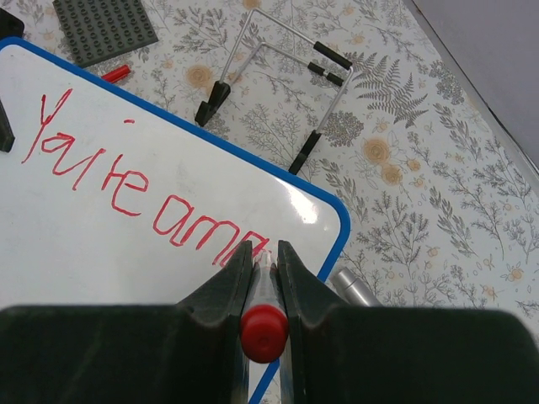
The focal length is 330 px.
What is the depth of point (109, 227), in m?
0.222
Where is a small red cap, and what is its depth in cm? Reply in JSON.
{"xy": [264, 324], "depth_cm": 6.9}
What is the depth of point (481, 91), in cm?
51.5
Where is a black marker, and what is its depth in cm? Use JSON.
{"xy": [6, 134], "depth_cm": 23.9}
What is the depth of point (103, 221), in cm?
22.4
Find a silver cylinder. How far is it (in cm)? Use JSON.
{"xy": [350, 288], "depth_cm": 40.7}
